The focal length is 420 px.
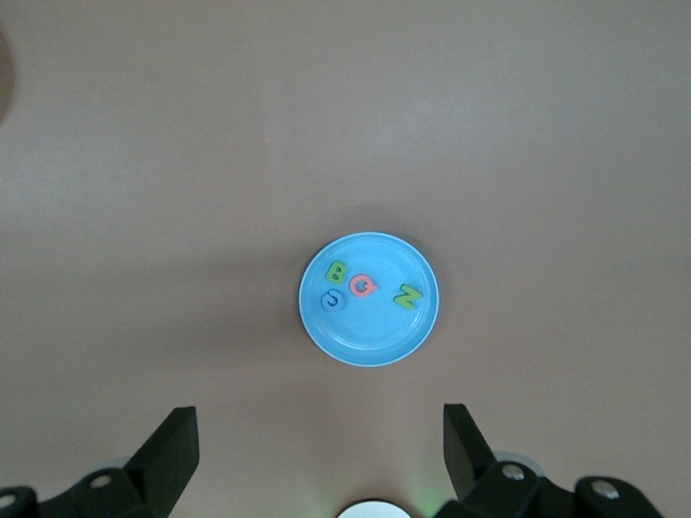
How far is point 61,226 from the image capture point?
60.0cm

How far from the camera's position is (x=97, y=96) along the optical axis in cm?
56.4

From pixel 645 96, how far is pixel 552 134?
128 mm

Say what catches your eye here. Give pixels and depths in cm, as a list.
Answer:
- blue plate (373, 344): 62.1 cm

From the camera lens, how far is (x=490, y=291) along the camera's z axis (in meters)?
0.609

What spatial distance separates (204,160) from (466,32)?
0.390m

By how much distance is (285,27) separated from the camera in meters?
0.544

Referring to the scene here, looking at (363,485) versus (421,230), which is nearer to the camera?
(421,230)

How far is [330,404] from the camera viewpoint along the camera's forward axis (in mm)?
648

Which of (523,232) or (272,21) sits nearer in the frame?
(272,21)

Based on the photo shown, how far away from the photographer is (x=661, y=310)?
609 mm

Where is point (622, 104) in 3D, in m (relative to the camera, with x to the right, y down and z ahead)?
(0.368, -0.210, 0.554)

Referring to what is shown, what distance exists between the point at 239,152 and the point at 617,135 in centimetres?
51.7

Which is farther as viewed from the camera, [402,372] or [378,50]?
[402,372]

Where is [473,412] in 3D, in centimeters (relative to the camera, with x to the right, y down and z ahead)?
(19.5, 23.7, 64.7)

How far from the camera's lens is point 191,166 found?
0.581 meters

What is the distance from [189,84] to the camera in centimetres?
56.0

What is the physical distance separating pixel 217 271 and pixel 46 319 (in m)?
0.278
